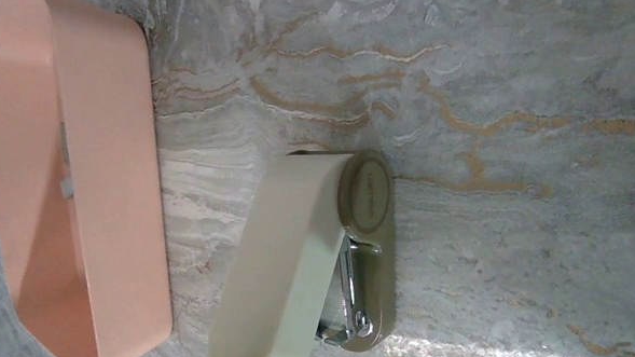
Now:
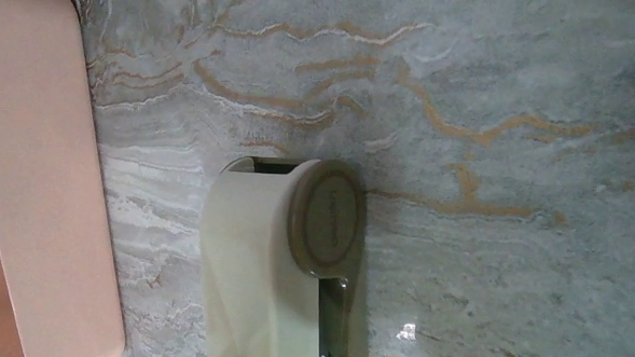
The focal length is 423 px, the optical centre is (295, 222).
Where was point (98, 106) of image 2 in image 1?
[160, 116]
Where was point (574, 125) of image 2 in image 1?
[553, 118]
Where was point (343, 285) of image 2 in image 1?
[376, 250]
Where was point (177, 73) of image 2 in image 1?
[234, 87]
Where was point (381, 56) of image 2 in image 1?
[407, 71]
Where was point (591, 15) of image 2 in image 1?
[562, 39]
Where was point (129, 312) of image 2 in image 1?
[178, 297]
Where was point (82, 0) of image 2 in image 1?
[151, 28]
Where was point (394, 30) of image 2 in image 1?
[417, 51]
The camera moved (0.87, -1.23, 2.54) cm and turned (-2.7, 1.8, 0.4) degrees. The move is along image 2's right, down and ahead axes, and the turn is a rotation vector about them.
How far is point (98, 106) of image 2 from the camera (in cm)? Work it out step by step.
Match in image 1: (160, 116)
Lens distortion: small
Without the rotation = (160, 116) rotated by (2.7, -1.8, -0.4) degrees = (142, 94)
Shift in x = 142 - 98 = 44 px
Pixels from centre = 142 - 295 = -153 px
Depth = (focal length × move right - pixels from centre × move ahead) / shift = (423 × 0.87 - (-153) × 2.54) / 44 = (368.01 - (-388.62)) / 44 = 756.63 / 44 = 17.2 cm
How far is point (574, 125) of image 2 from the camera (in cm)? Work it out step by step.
Match in image 1: (553, 118)
Lens distortion: small
Without the rotation = (553, 118) rotated by (2.7, -1.8, -0.4) degrees = (537, 97)
Shift in x = 537 - 574 = -37 px
Pixels from centre = 537 - 295 = 242 px
Depth = (focal length × move right - pixels from centre × move ahead) / shift = (423 × 0.87 - 242 × 2.54) / (-37) = (368.01 - 614.68) / (-37) = -246.67 / (-37) = 6.7 cm
